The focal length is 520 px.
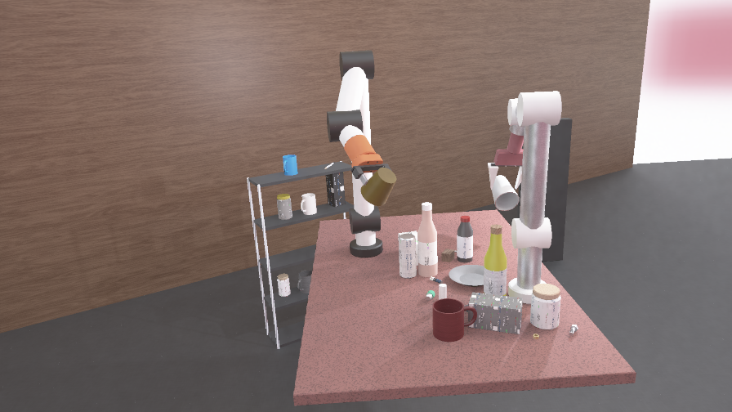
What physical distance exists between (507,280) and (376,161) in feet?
1.783

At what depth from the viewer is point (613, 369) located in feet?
3.785

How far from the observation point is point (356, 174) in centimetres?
143.5

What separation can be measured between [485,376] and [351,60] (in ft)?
3.208

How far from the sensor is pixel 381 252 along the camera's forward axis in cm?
182.4

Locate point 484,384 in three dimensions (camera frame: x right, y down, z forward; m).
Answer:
(0.257, 0.388, 1.137)

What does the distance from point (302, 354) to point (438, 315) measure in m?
0.344

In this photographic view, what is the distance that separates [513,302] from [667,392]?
1.574 meters

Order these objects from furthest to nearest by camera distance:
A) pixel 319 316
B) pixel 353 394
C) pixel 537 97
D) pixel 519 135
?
1. pixel 519 135
2. pixel 319 316
3. pixel 537 97
4. pixel 353 394

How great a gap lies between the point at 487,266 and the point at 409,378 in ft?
1.295

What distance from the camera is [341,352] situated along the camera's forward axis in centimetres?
127.0

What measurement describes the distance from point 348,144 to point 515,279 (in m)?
0.620

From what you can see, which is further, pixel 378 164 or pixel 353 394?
pixel 378 164

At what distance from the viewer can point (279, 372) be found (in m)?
2.677

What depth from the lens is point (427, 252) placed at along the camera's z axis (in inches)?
63.32

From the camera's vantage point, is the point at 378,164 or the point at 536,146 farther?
the point at 378,164

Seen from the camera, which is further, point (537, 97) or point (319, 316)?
point (319, 316)

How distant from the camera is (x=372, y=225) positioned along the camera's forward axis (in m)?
1.781

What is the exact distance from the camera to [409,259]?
1.607 meters

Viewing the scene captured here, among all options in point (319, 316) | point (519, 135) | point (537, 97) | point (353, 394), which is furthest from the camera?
point (519, 135)

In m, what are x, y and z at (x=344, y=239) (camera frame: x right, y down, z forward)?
(-0.082, 0.128, 1.972)

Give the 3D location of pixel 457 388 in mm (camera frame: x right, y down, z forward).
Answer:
(198, 397, 1138)

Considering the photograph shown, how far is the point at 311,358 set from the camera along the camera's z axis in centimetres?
125.4
